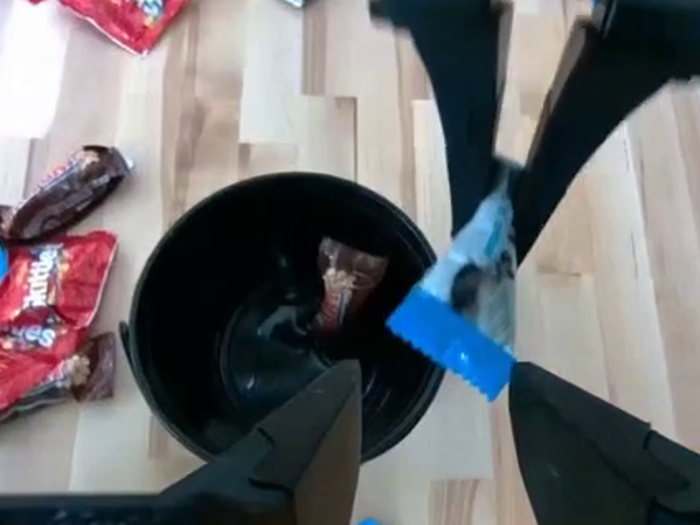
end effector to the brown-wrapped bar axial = 19.2 cm
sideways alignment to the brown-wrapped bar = 3.4 cm left
